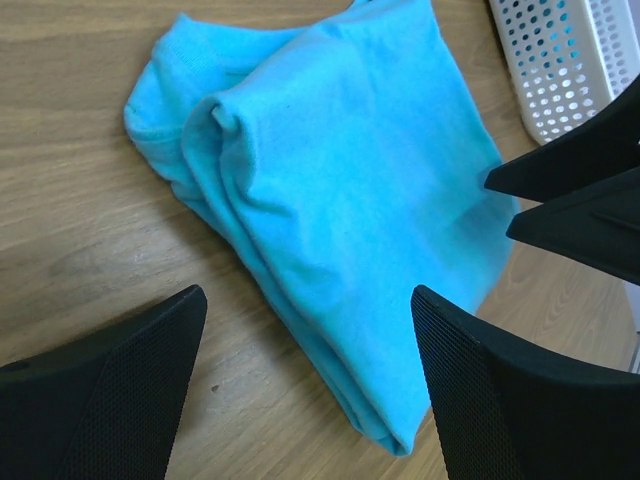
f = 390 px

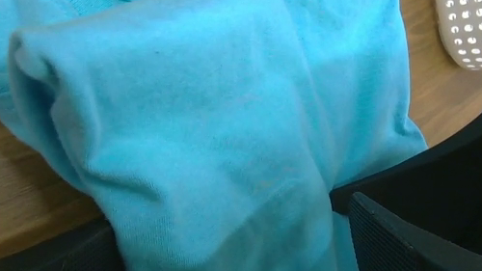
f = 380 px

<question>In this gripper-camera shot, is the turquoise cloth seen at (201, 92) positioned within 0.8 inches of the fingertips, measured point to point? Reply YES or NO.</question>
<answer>NO</answer>
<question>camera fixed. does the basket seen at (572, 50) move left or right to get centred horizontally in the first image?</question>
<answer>left</answer>
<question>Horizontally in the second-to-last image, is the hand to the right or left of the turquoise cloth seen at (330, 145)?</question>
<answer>left</answer>
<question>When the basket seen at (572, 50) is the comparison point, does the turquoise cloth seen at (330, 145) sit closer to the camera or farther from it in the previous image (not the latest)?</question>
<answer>closer</answer>
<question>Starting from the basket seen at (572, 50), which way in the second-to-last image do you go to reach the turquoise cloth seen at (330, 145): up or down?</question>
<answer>down</answer>
